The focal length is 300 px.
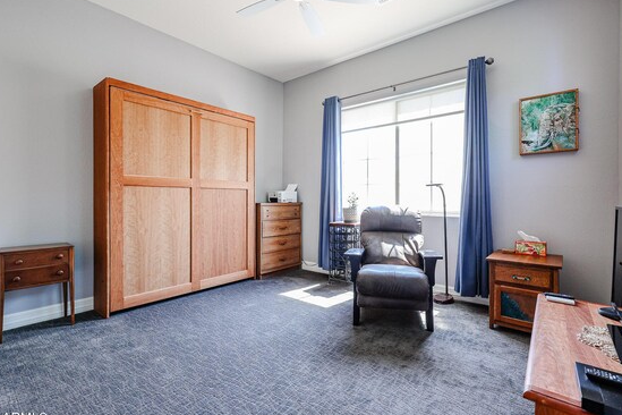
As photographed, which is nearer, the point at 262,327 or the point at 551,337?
the point at 551,337

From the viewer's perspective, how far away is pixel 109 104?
276cm

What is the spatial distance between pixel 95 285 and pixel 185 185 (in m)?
1.25

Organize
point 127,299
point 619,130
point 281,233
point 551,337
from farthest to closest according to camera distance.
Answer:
1. point 281,233
2. point 127,299
3. point 619,130
4. point 551,337

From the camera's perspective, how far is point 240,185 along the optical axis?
385cm

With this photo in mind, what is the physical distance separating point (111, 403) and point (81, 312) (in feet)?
5.73

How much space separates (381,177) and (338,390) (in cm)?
270

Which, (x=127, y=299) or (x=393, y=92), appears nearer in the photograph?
(x=127, y=299)

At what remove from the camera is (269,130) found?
473 cm

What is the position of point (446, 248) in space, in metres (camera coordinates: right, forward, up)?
(1.50, 3.16, -0.45)

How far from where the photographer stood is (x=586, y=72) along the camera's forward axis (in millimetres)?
2343

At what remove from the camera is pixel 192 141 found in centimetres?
333

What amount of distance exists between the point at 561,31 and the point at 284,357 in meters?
3.56

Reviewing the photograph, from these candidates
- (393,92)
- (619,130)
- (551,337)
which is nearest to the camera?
(551,337)

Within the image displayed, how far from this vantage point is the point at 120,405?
1.66m

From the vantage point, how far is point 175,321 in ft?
8.96

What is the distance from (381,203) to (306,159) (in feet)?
4.68

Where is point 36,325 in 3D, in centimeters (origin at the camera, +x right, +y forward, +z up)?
(-231, 270, -100)

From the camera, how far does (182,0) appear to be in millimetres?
2915

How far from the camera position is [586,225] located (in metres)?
2.39

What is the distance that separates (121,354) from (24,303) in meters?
1.28

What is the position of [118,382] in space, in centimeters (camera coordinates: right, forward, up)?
(-112, 185, -103)
